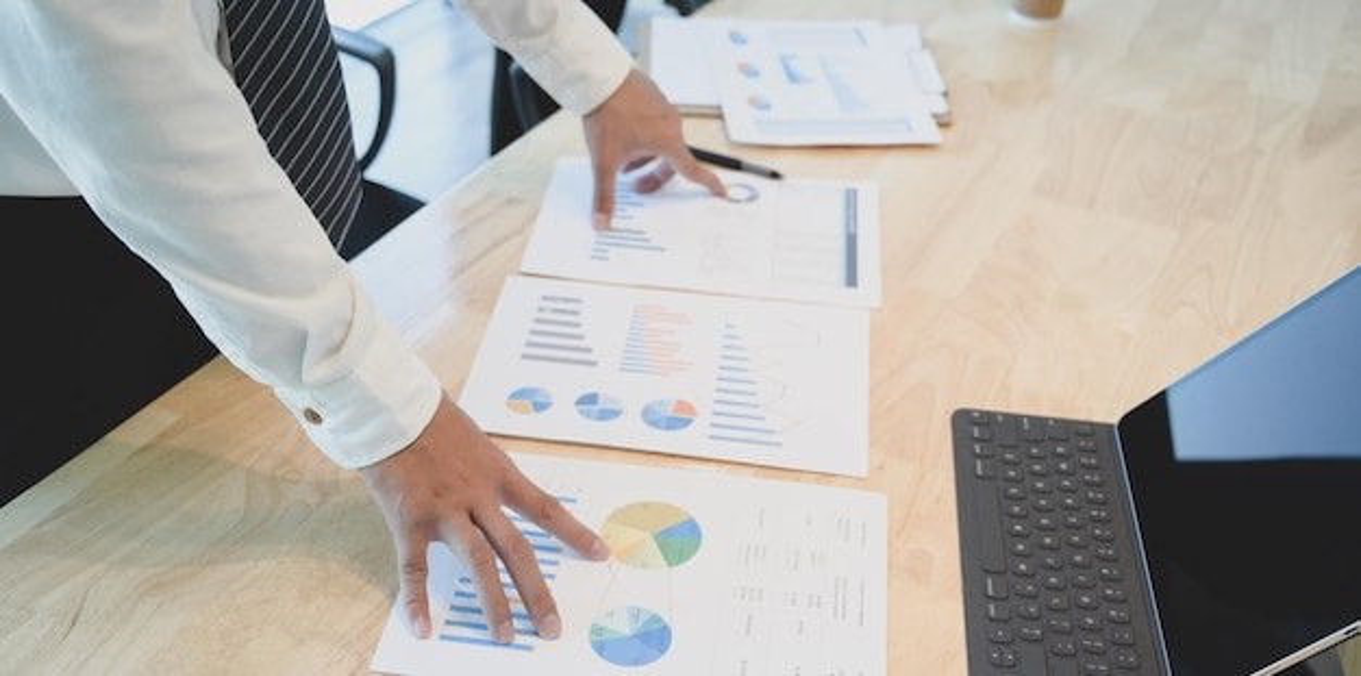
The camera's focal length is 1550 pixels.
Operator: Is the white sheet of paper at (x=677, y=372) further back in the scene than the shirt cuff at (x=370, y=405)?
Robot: Yes
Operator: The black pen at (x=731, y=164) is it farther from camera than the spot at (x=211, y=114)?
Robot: Yes
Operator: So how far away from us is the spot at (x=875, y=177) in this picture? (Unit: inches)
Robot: 54.8 in
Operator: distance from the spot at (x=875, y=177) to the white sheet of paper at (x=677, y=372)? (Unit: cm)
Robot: 34.3 cm
